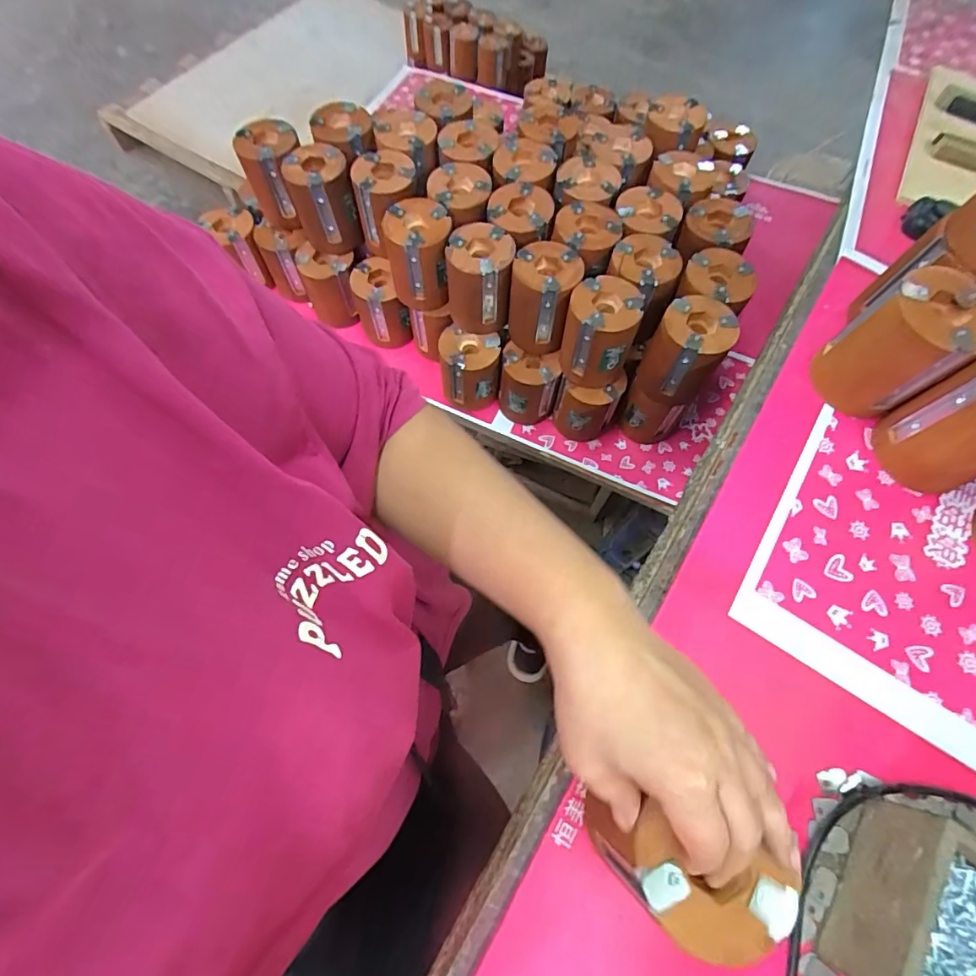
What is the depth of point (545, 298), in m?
0.57
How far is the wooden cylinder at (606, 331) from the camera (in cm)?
58.1
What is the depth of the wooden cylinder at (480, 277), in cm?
61.4
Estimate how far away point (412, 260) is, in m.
0.58
